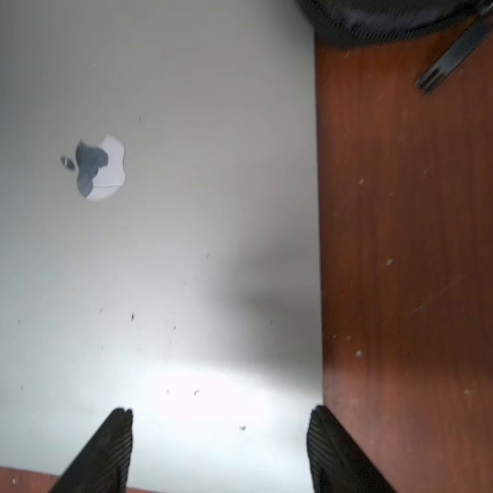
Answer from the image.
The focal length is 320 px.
1. Compute the lateral displacement of the thin silver laptop at (129, 108) from the center of the fingertips.
left by 5.3cm
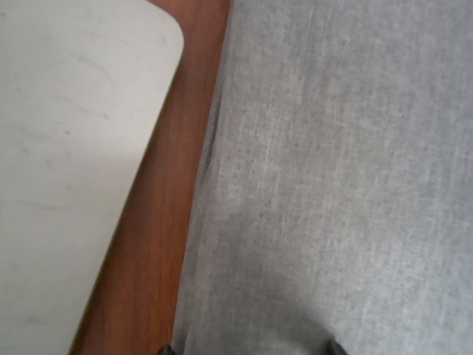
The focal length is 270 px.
2. Compute the lateral displacement of the laptop from the center of the fingertips.
left by 7.4cm
